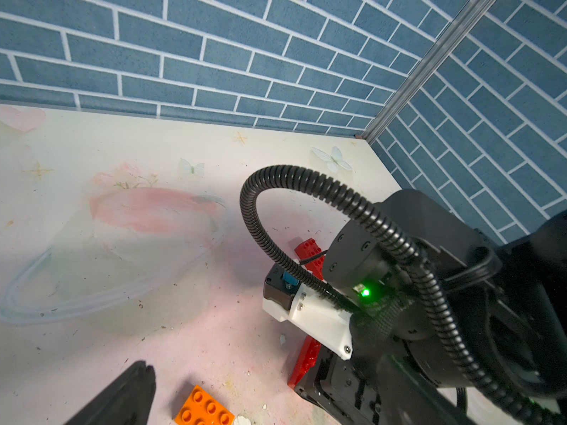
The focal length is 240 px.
Q: Along the approach direction, how far must the gripper still advance to reach the orange lego seen at (203, 411) in cm?
A: 6.5
Q: How should I move — left/right, up/down — so the gripper aims at the orange lego seen at (203, 411) in cm? Positive means right and down.
A: -5.8, +15.7
